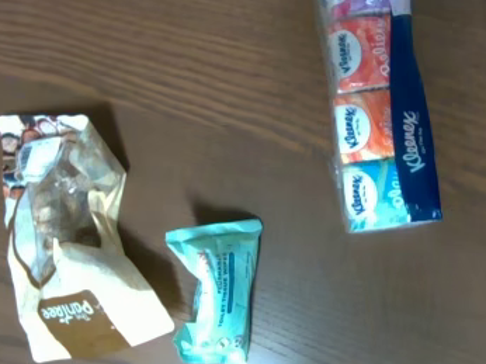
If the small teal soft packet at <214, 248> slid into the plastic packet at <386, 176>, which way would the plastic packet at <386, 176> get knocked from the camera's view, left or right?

Right.

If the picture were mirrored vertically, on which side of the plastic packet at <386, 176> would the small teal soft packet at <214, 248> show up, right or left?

Left.

